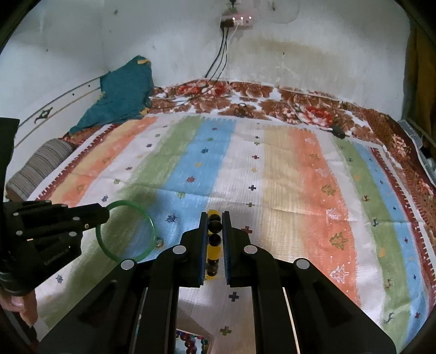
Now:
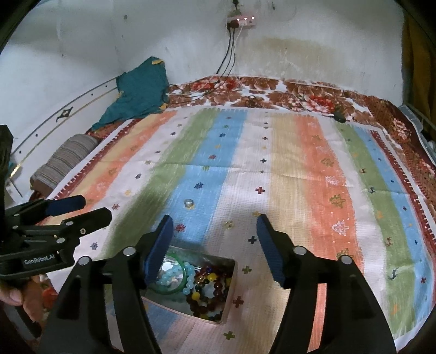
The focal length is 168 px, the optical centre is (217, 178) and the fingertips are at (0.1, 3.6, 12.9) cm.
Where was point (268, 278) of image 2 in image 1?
[251, 345]
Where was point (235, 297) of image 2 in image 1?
out of view
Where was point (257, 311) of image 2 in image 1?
out of view
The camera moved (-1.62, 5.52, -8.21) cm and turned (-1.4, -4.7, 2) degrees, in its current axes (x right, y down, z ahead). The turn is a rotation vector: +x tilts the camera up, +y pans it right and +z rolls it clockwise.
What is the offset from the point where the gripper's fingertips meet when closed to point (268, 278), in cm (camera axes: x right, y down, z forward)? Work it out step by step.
Match in image 1: (251, 345)
Lens distortion: too large to triangulate
Depth ≈ 22.3 cm
Right of the camera ≈ 8.0 cm
Down from the camera ≈ 16.0 cm
Offset = (right, down, depth) - fingertips = (8.0, 16.0, 22.3) - (0.1, 3.6, 12.9) = (7.9, 12.4, 9.4) cm
Between the fingers? no
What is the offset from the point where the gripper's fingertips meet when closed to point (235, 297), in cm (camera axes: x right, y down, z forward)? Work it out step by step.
Match in image 1: out of view, so can't triangulate
Depth ≈ 20.6 cm
Right of the camera ≈ 2.7 cm
Down from the camera ≈ 18.0 cm
Offset = (right, down, depth) - fingertips = (2.7, 18.0, 20.6) - (0.1, 3.6, 12.9) = (2.6, 14.4, 7.7) cm
Between the fingers? no
